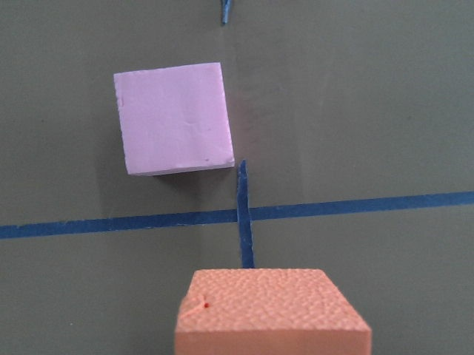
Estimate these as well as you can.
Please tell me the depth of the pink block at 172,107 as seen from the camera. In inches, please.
7.8

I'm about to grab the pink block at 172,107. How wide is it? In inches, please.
2.4

